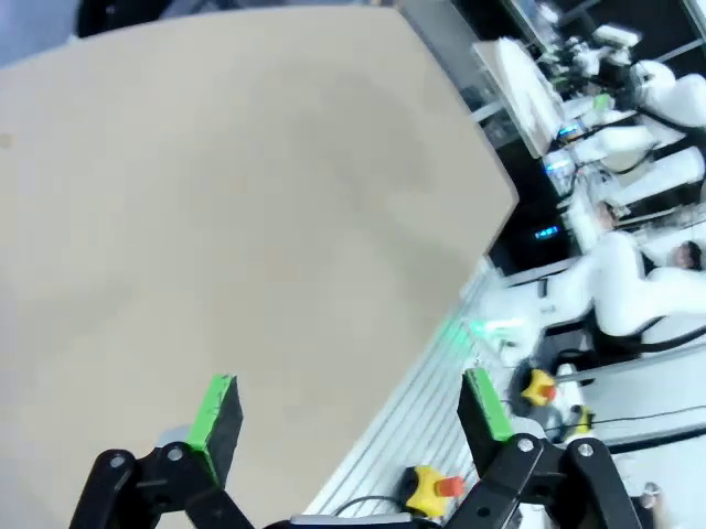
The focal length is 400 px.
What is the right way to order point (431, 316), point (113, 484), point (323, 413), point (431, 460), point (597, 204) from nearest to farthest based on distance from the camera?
point (113, 484), point (323, 413), point (431, 316), point (431, 460), point (597, 204)

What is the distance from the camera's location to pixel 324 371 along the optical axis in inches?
17.78

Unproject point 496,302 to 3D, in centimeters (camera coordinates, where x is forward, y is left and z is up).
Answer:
(95.1, -36.2, -7.7)

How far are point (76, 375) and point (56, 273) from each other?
0.300 ft

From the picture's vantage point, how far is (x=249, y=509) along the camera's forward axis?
1.121 ft

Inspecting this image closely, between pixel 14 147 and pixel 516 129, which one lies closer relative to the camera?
pixel 14 147

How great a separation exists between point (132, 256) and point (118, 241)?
0.020 m

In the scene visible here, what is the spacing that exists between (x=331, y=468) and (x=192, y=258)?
278 mm

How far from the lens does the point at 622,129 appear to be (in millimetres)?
1493

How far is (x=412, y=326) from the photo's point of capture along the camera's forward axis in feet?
1.875

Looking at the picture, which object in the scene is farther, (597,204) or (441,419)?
(597,204)

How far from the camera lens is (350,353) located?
1.592ft

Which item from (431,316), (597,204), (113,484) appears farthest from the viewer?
(597,204)

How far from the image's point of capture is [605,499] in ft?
0.235

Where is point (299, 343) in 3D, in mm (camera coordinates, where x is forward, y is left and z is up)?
(441, 58, -80)

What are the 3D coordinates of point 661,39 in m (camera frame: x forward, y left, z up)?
(2.851, -3.392, 2.549)

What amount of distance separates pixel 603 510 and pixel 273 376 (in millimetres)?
371

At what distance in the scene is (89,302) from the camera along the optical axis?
304mm

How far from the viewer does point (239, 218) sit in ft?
1.423

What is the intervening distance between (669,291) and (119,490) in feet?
2.879

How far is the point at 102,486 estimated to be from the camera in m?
0.078

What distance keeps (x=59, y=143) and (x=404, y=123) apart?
0.579 m
